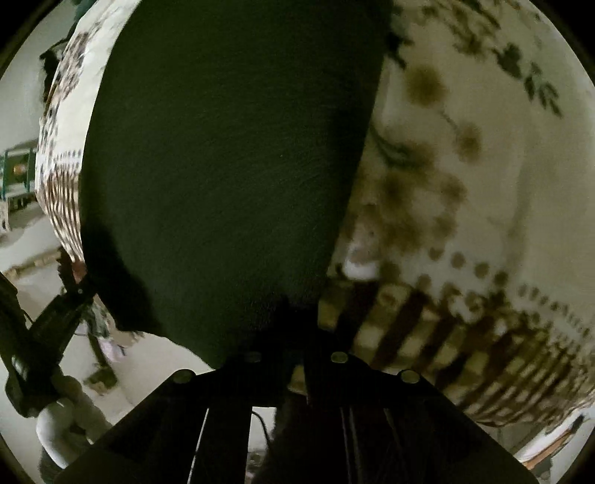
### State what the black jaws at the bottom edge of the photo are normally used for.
Gripping and holding objects

### The surface at (408, 91) to the surface at (476, 189), how far, in centimetres? A rough figure will do.
5 cm.

### From this vantage point, how far off is the patterned cloth at (483, 208), in centimetres? A rough figure will do.
6 cm.

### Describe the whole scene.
A large, plain dark green fabric item lies across a cream cloth with a floral print and a brown checked border. Black gripper parts reach in from the bottom edge, and another dark mechanical device is visible at the lower left. A pale floor and some scattered items appear in the background on the left.

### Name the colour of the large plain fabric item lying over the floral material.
Dark green

### Tell me the distance between the camera and the surface at (318, 285). (Unit: centimetres) A rough figure will do.
10 cm.

